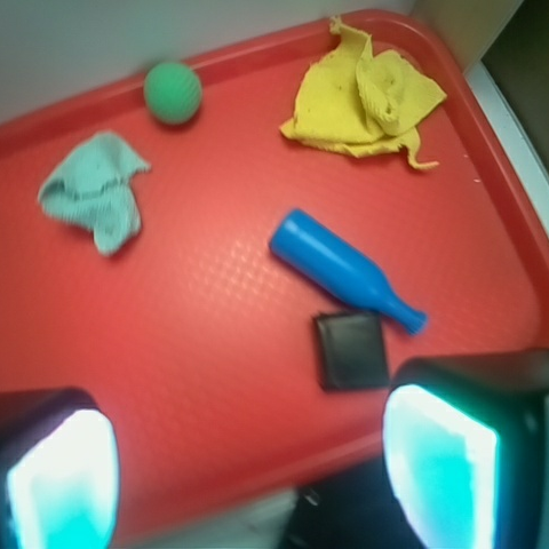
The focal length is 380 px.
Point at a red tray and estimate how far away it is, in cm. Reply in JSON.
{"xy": [184, 331], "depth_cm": 25.3}
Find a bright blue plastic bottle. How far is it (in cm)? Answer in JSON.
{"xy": [303, 243], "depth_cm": 23.5}
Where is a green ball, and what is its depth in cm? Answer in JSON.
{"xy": [172, 82], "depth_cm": 25.0}
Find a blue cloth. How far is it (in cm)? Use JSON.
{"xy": [85, 193], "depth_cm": 24.0}
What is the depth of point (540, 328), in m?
0.251
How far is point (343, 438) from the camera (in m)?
0.234
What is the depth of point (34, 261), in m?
0.263
